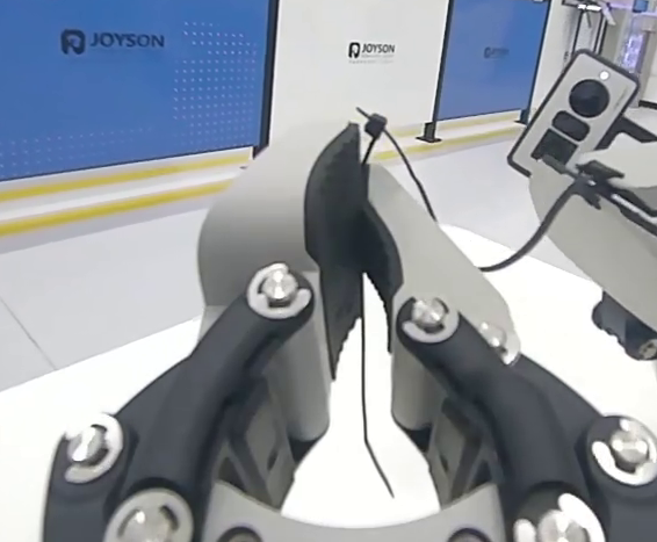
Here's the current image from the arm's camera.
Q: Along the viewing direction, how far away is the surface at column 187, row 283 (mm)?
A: 1742 mm
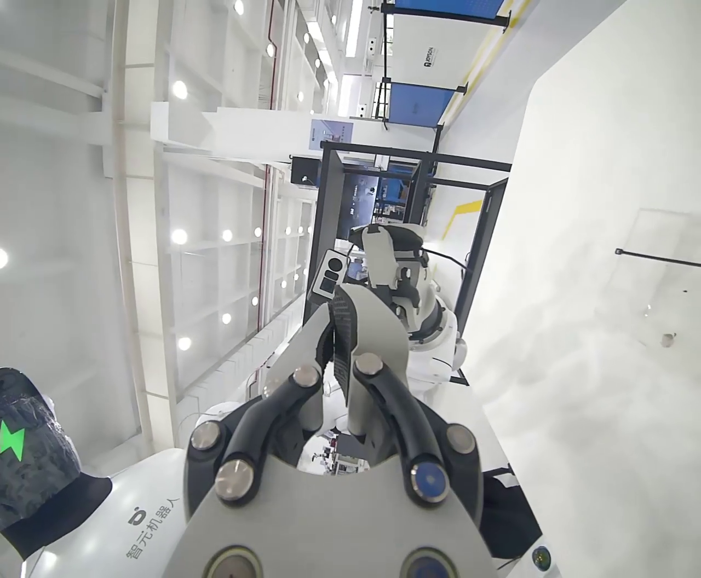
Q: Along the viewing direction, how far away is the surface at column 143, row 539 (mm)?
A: 275 mm
